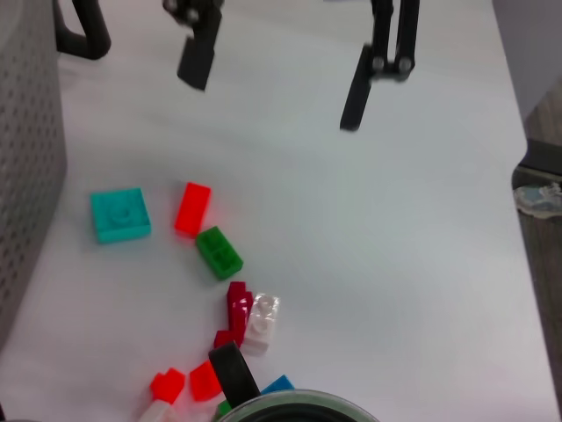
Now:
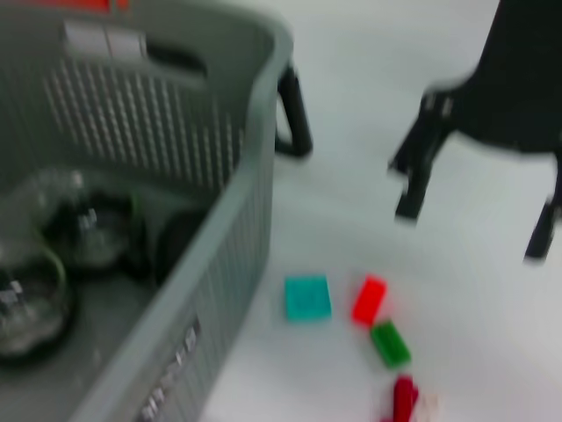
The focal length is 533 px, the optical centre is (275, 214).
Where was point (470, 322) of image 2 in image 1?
[298, 221]
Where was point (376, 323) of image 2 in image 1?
[202, 233]
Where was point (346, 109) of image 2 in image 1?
[148, 9]
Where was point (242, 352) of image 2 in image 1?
[43, 286]
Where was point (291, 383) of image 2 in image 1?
[109, 311]
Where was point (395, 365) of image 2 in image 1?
[226, 274]
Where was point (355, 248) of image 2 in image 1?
[172, 158]
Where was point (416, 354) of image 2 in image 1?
[247, 260]
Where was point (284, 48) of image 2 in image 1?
out of view
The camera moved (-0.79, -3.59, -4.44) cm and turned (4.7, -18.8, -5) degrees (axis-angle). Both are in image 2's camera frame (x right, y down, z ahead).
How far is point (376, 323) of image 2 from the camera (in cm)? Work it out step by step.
Same point in image 1: (202, 233)
Lens distortion: small
Corrected for the turn = (202, 233) rotated by (-4.7, 18.8, 5) degrees = (375, 279)
Shift in y = 279 - 323 = -44 px
Pixels from centre = 279 - 214 = 65 px
Depth = (focal length · move down - pixels from centre · move ahead) / shift = (533 · (-3.59) - 65 · (-4.44)) / (-44) = (-1913.47 - (-288.6)) / (-44) = -1624.87 / (-44) = 36.9 cm
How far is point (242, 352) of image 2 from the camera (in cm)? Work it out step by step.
Same point in image 1: (43, 286)
Lens distortion: small
Corrected for the turn = (43, 286) rotated by (-4.7, 18.8, 5) degrees = (223, 312)
Shift in y = 312 - 352 = -40 px
Pixels from centre = 312 - 214 = 98 px
Depth = (focal length · move down - pixels from centre · move ahead) / shift = (533 · (-3.59) - 98 · (-4.44)) / (-40) = (-1913.47 - (-435.12)) / (-40) = -1478.35 / (-40) = 37.0 cm
